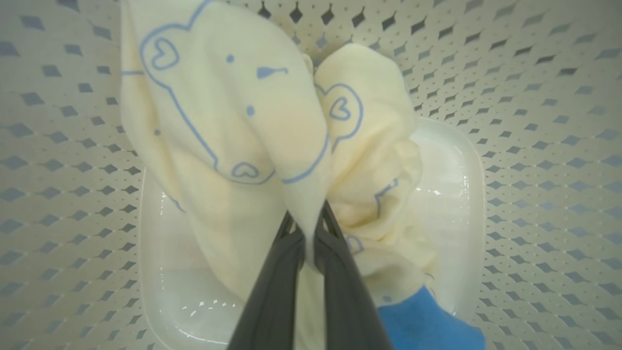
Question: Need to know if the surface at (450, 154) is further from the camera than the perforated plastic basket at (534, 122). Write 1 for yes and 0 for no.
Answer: 1

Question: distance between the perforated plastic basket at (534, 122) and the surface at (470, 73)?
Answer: 0.044 metres.

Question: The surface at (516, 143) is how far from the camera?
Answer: 0.135 metres.

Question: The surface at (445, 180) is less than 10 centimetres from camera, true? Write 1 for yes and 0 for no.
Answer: 0

